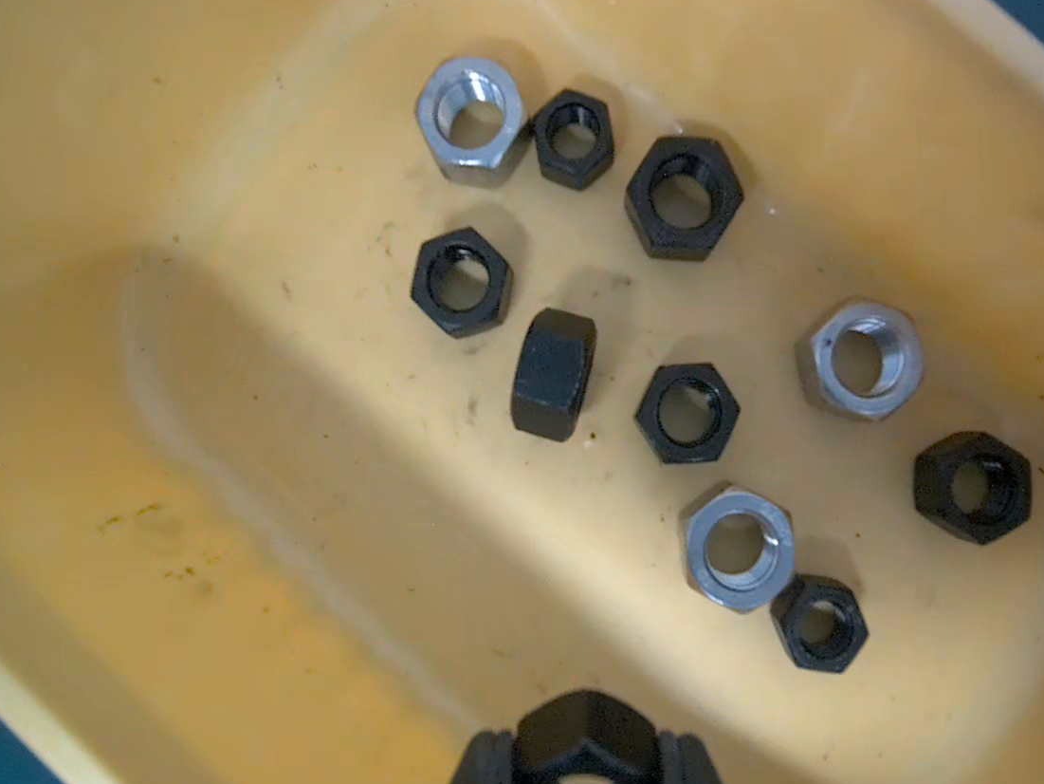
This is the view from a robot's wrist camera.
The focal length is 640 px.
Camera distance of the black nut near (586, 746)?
0.084 meters.
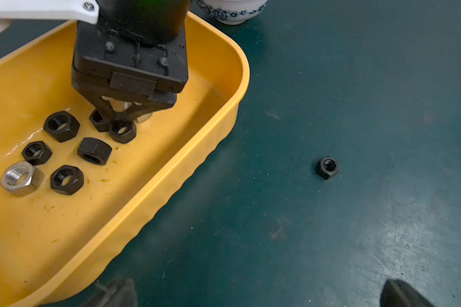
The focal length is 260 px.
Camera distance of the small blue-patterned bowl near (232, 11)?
0.290 meters.
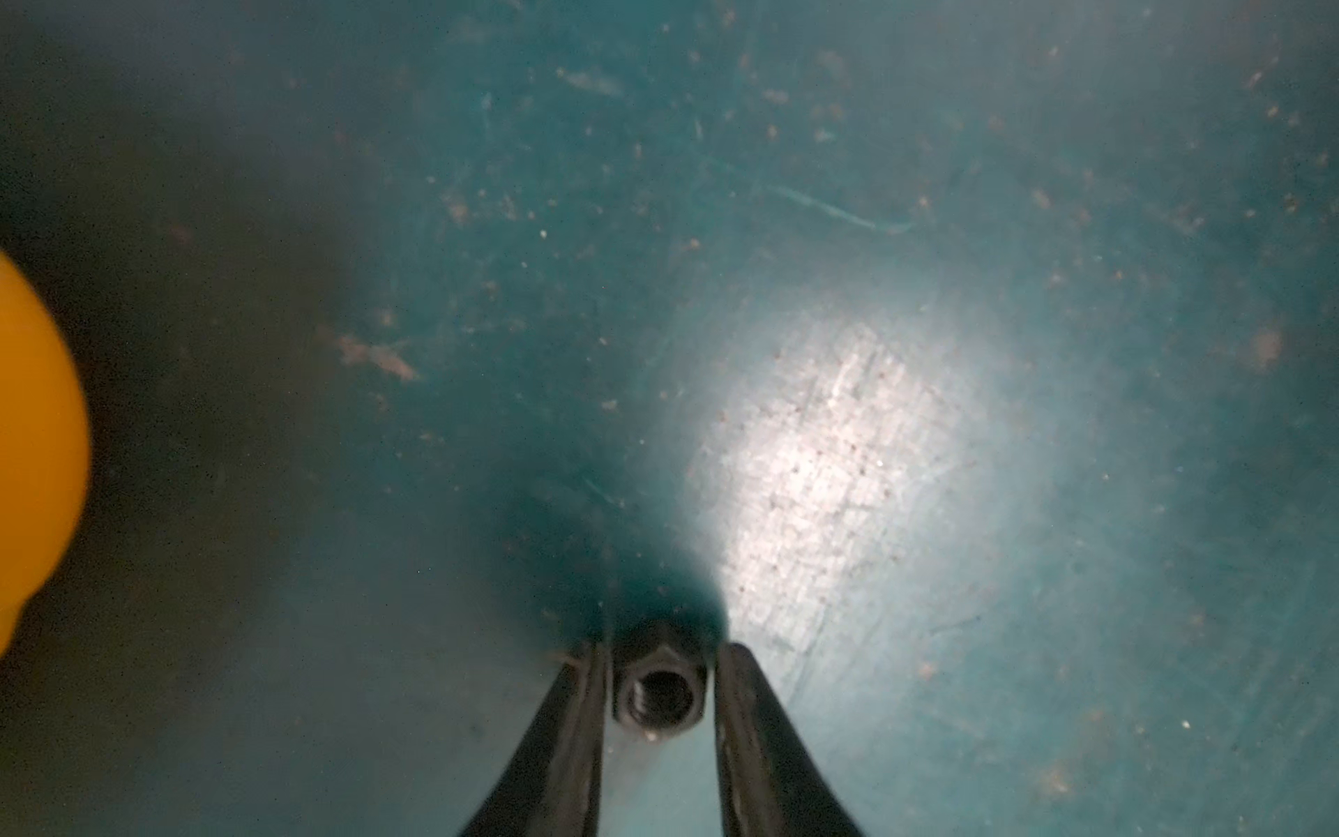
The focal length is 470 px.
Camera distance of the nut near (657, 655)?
0.086 meters.
